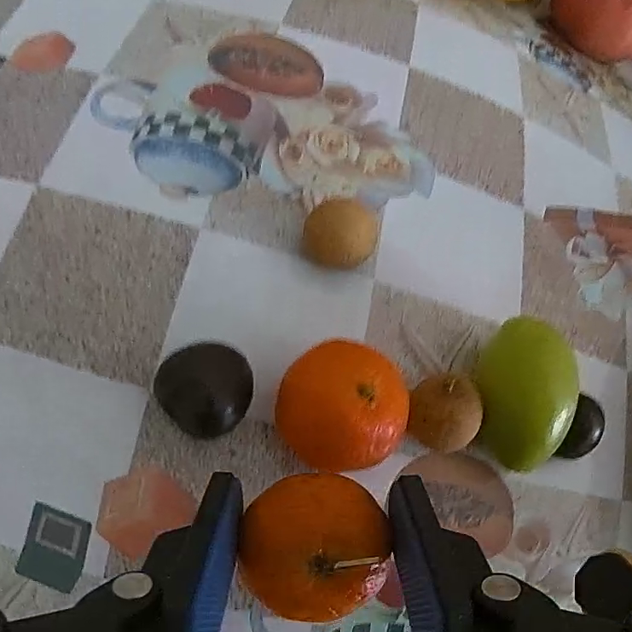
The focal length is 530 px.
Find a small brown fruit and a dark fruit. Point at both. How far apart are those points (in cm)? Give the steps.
Small brown fruit: pixel (444, 405), depth ≈ 16.4 cm
Dark fruit: pixel (203, 386), depth ≈ 14.6 cm
Offset in the image plane ≈ 7.4 cm
Depth offset = 16.4 − 14.6 = 1.8 cm
Distance = √(offset in the image plane² + depth offset²) = √(7.4² + 1.8²) = 7.6 cm
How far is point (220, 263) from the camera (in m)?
0.182
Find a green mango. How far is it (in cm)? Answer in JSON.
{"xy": [524, 370], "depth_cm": 16.5}
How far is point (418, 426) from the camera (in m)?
0.168
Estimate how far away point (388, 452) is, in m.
0.152
